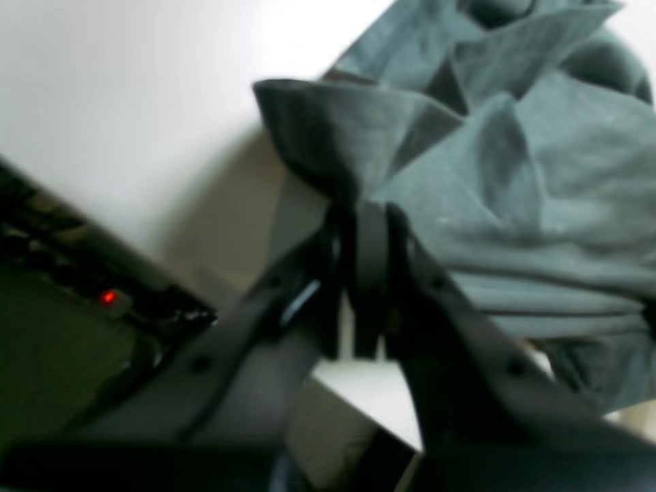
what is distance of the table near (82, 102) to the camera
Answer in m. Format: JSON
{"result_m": 0.123}
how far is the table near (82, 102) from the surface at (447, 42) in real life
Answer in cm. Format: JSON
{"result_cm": 15.9}
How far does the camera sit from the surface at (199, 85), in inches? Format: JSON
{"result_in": 5.5}
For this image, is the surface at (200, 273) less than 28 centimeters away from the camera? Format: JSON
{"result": true}
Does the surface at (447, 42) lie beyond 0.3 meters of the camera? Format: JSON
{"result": false}
